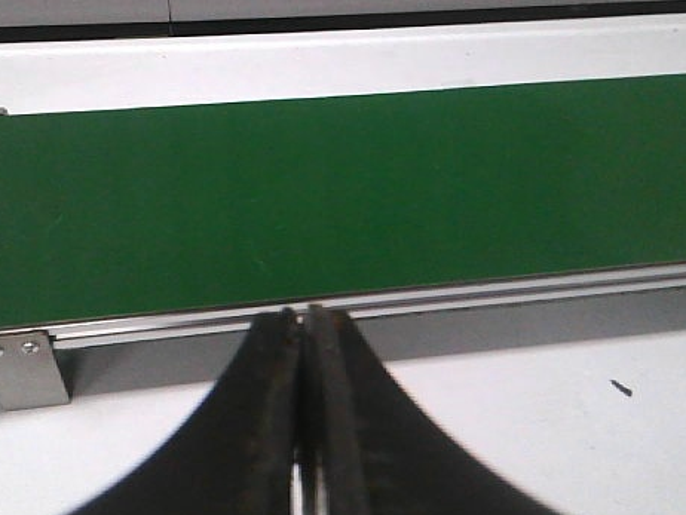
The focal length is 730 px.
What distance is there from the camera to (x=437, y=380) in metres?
0.417

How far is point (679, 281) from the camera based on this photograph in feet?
1.311

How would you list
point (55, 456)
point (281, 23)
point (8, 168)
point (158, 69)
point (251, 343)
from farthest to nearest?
point (281, 23) → point (158, 69) → point (8, 168) → point (55, 456) → point (251, 343)

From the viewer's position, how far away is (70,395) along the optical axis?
386mm

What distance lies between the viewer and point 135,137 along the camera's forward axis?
413 mm

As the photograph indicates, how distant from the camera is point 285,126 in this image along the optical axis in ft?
1.412

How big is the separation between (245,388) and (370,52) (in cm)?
53.3

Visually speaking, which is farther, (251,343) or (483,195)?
(483,195)

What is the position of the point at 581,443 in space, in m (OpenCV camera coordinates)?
(0.124, 0.096, 0.402)

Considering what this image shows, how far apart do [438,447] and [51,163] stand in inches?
14.46

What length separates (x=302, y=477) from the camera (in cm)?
10.4

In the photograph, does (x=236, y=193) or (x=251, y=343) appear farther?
(x=236, y=193)

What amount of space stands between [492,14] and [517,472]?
403mm

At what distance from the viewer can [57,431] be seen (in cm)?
37.4

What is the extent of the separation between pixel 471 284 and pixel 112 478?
201 mm

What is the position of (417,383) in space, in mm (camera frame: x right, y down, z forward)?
(41, 69, 414)

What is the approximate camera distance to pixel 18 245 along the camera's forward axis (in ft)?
1.179

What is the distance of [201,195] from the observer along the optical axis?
39.1 centimetres

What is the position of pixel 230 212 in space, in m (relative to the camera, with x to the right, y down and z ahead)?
(-0.060, -0.024, 0.385)

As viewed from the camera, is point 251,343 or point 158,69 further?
point 158,69

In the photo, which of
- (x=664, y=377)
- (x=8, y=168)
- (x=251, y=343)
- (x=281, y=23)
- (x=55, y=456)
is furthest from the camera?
(x=281, y=23)

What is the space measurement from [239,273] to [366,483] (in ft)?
0.972

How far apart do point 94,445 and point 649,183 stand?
0.333m
